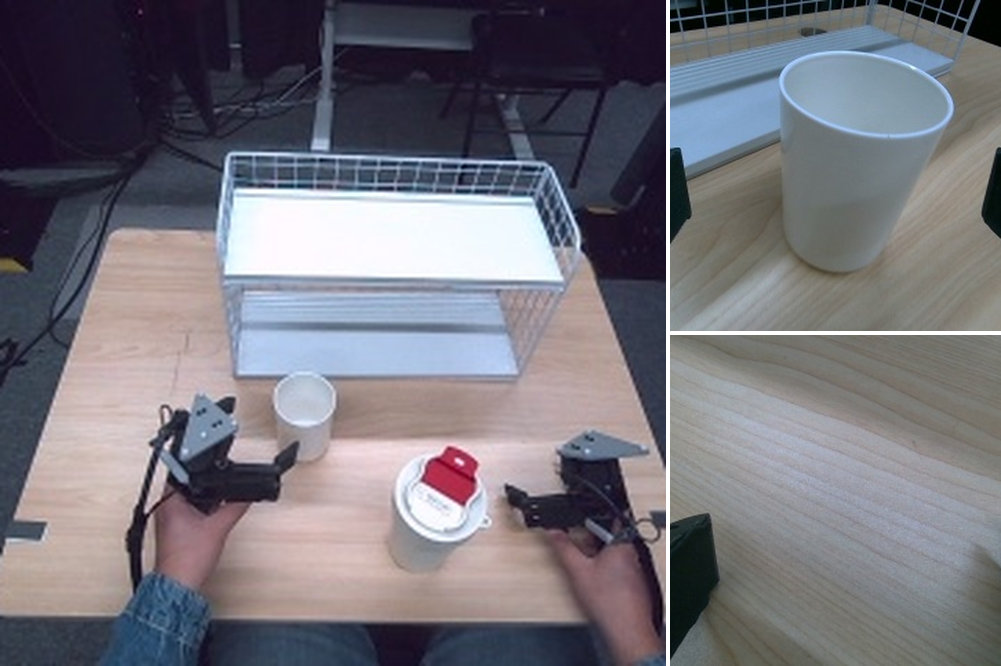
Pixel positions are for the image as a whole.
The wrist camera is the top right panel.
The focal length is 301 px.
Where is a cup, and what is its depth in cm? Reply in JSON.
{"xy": [863, 159], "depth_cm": 11.2}
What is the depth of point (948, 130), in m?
0.30
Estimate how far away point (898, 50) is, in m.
0.40
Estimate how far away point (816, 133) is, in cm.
11.1
